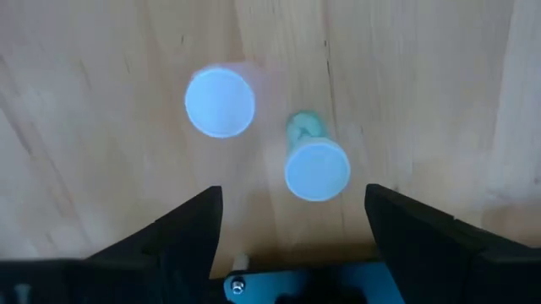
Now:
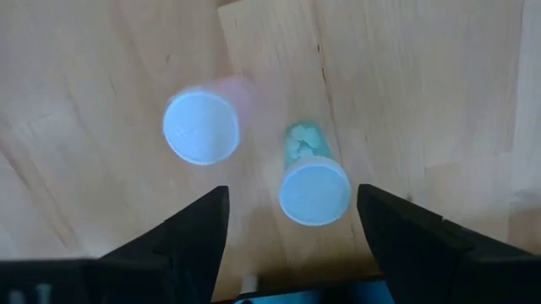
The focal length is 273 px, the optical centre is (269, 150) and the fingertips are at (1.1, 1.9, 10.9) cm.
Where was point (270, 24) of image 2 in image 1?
[282, 17]
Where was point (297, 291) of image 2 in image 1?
[287, 270]
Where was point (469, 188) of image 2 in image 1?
[451, 184]
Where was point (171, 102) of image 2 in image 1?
[194, 77]
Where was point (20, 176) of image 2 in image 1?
[24, 144]
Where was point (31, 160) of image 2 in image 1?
[37, 129]
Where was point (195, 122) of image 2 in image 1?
[215, 97]
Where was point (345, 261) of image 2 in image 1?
[334, 245]
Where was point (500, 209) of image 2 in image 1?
[478, 204]
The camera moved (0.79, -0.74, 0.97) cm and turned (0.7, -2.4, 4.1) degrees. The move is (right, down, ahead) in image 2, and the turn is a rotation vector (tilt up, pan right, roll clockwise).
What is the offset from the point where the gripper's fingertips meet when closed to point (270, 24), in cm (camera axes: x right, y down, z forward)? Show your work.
Match in image 1: (282, 17)
Lens distortion: small
Corrected for the turn = (282, 17) rotated by (-0.7, 2.4, -4.1) degrees = (284, 20)
Parallax in x = 284 - 270 = 14 px
Pixels from centre = 284 - 269 = 15 px
Depth = (focal length * move right - pixels from centre * move ahead) / parallax = (273 * 0.79 - 15 * 0.97) / 14 = (215.67 - 14.55) / 14 = 201.12 / 14 = 14.4 cm
Right of the camera = (x - centre x) * depth / focal length = (270 - 269) * 14.4 / 273 = 0.1 cm
Down from the camera = (y - centre y) * depth / focal length = (24 - 150) * 14.4 / 273 = -6.6 cm
Offset = (right, down, depth) - fingertips = (0.1, -6.6, 14.4) - (1.1, 1.9, 10.9) = (-1.0, -8.5, 3.5) cm
Is that point where the fingertips would close? no
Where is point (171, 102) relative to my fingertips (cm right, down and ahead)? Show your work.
Match in image 1: (194, 77)
Lens distortion: small
Corrected for the turn = (194, 77) rotated by (-0.7, 2.4, -4.1) degrees = (202, 86)
Parallax in x = 202 - 171 = 31 px
Pixels from centre = 202 - 269 = -67 px
Depth = (focal length * move right - pixels from centre * move ahead) / parallax = (273 * 0.79 - (-67) * 0.97) / 31 = (215.67 - (-64.99)) / 31 = 280.66 / 31 = 9.1 cm
Right of the camera = (x - centre x) * depth / focal length = (171 - 269) * 9.1 / 273 = -3.3 cm
Down from the camera = (y - centre y) * depth / focal length = (102 - 150) * 9.1 / 273 = -1.6 cm
Offset = (right, down, depth) - fingertips = (-3.3, -1.6, 9.1) - (1.1, 1.9, 10.9) = (-4.4, -3.5, -1.8) cm
Is that point where the fingertips would close? no
